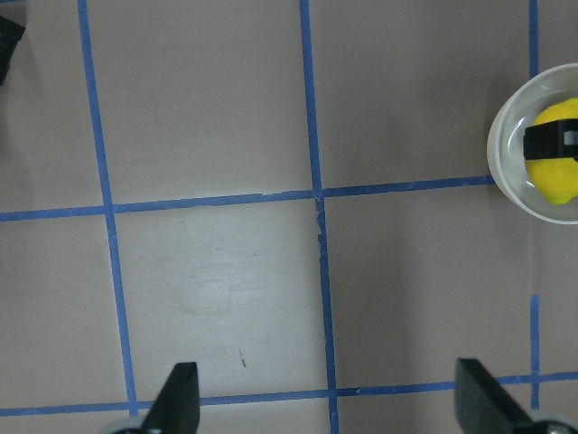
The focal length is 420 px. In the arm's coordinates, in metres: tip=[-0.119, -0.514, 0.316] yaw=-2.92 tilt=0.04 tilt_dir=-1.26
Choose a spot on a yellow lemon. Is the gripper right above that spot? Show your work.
Yellow lemon: pixel (553, 175)
Where the gripper would land: (305, 249)
Error right in the image ≈ 0.245 m
Error up in the image ≈ 0.077 m
Image right, in the arm's axes = (cos(yaw), sin(yaw)) = (cos(-2.92), sin(-2.92)) = (-0.976, -0.220)
Image up, in the arm's axes = (-sin(yaw), cos(yaw)) = (0.220, -0.976)
Move = error right · image right + error up · image up = 0.245 · (-0.976, -0.220) + 0.077 · (0.220, -0.976) = (-0.222, -0.129) m
Target = tip + move = (-0.119, -0.514) + (-0.222, -0.129) = (-0.341, -0.643) m
Length of the move = √((-0.222)² + (-0.129)²) = 0.257 m
Lined up (within 0.02 m)? 0.257 ≥ 0.02, so no
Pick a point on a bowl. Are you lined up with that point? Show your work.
Bowl: pixel (553, 86)
Where the gripper would land: (305, 249)
Error right in the image ≈ 0.252 m
Error up in the image ≈ 0.168 m
Image right, in the arm's axes = (cos(yaw), sin(yaw)) = (cos(-2.92), sin(-2.92)) = (-0.976, -0.220)
Image up, in the arm's axes = (-sin(yaw), cos(yaw)) = (0.220, -0.976)
Move = error right · image right + error up · image up = 0.252 · (-0.976, -0.220) + 0.168 · (0.220, -0.976) = (-0.209, -0.219) m
Target = tip + move = (-0.119, -0.514) + (-0.209, -0.219) = (-0.328, -0.733) m
Length of the move = √((-0.209)² + (-0.219)²) = 0.303 m
Lined up (within 0.02 m)? 0.303 ≥ 0.02, so no
